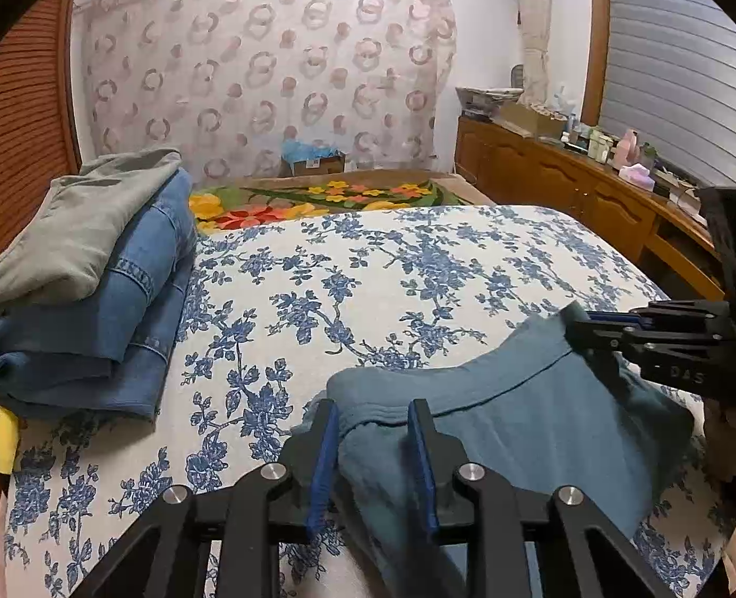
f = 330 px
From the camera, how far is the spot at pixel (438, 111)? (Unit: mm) 1883 millimetres
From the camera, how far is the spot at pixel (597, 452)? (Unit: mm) 138 millimetres
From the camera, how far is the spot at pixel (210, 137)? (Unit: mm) 1572 millimetres
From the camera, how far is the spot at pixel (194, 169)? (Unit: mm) 1643 millimetres
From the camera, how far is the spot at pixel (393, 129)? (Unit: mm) 1859 millimetres
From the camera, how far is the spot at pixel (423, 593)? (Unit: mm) 85 millimetres
